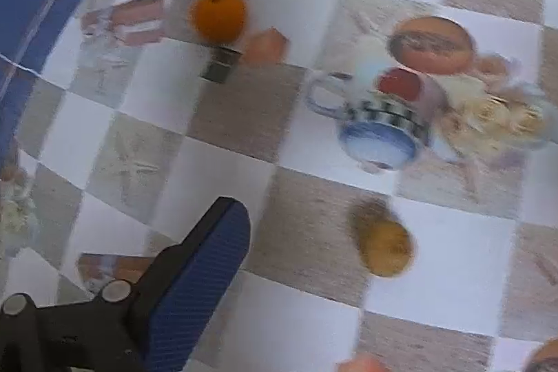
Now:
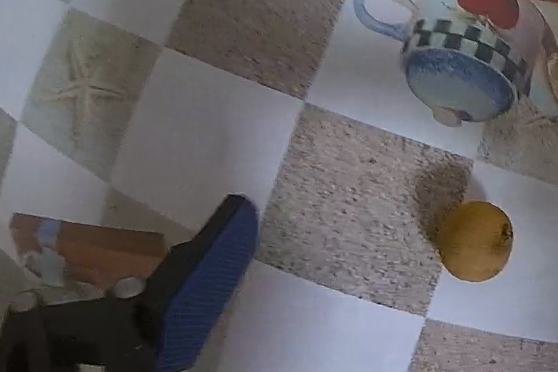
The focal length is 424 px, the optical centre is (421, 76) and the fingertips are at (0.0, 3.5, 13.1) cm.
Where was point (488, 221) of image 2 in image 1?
[388, 232]
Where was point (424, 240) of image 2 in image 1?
[358, 252]
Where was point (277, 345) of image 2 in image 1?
[260, 331]
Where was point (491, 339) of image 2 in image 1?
[415, 327]
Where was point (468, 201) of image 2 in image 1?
[379, 221]
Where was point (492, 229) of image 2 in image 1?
[390, 237]
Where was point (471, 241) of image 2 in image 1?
[376, 244]
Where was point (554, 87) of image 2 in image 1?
[450, 138]
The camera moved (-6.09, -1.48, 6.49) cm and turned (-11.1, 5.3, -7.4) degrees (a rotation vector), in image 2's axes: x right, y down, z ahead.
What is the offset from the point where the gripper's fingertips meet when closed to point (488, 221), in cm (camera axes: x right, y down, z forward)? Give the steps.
Same point in image 1: (388, 232)
Lens distortion: small
With the camera's turn undone = (388, 232) rotated by (11.1, -5.3, 7.4) degrees = (337, 138)
Shift in x = 337 - 488 = -151 px
Pixels from centre = 337 - 421 = -84 px
Depth = (focal length · move right - pixels from centre · move ahead) / shift = (424 · (-6.09) - (-84) · 6.49) / (-151) = (-2582.16 - (-545.16)) / (-151) = -2037 / (-151) = 13.5 cm
Right of the camera ≈ 2.3 cm
Down from the camera ≈ 4.9 cm
Offset = (right, down, depth) - fingertips = (2.3, 4.9, 13.5) - (0.0, 3.5, 13.1) = (2.3, 1.4, 0.4) cm
If I closed now, would that point be between the fingertips? maybe
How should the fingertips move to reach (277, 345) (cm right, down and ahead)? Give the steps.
Same point in image 1: (260, 331)
Lens distortion: large, but it has little effect on this depth
With the camera's turn undone = (260, 331) rotated by (11.1, -5.3, 7.4) degrees = (204, 214)
Shift in y = 214 - 345 = -131 px
Pixels from centre = 214 - 76 = 138 px
Depth = (focal length · move down - pixels from centre · move ahead) / shift = (424 · (-1.48) - 138 · 6.49) / (-131) = (-627.52 - 895.62) / (-131) = -1523.14 / (-131) = 11.6 cm
Right of the camera ≈ -4.9 cm
Down from the camera ≈ 9.1 cm
Offset = (right, down, depth) - fingertips = (-4.9, 9.1, 11.6) - (0.0, 3.5, 13.1) = (-4.9, 5.6, -1.5) cm
If I closed now, would that point be between the fingertips? no
